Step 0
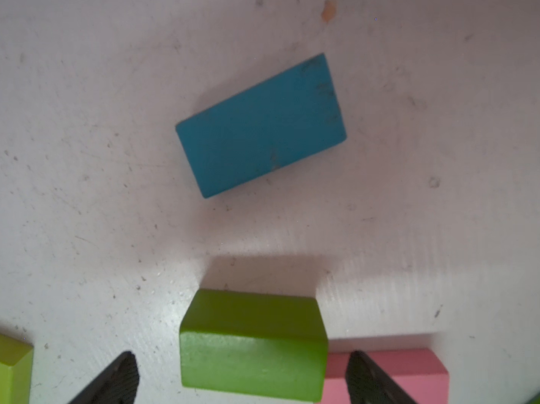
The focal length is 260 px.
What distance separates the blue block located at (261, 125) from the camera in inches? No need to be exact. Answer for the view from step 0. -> 4 inches
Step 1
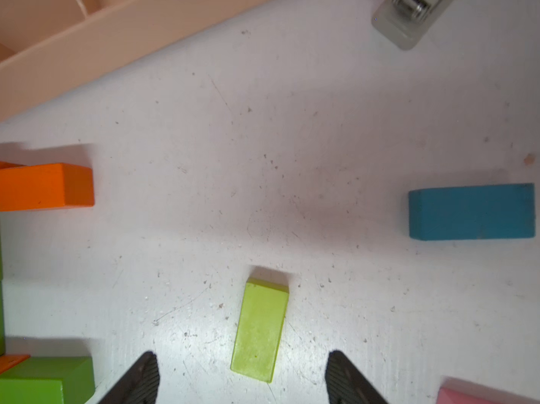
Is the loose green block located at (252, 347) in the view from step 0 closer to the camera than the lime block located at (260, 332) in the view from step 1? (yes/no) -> yes
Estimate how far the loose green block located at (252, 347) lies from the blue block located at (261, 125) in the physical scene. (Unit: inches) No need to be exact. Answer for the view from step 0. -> 3 inches
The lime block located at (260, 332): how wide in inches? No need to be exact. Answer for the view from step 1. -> 1 inch
